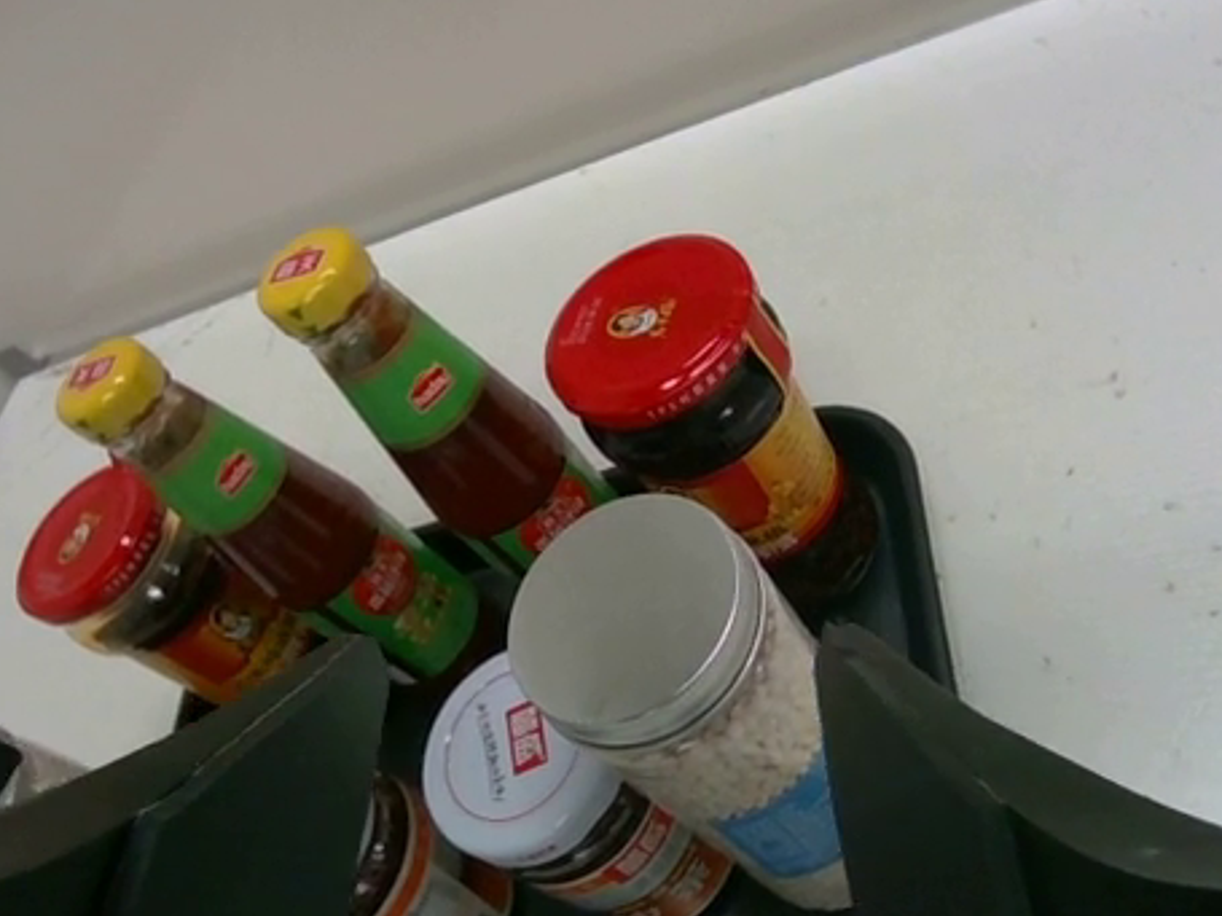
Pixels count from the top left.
> How much distance separates the camera from the red-capped jar seen at (667, 353)?
288 millimetres
> What is the longest measurement of the red-capped jar seen at (667, 353)?
131 millimetres
> I'm about to grab the red-capped jar seen at (667, 353). How wide is it?
53 millimetres
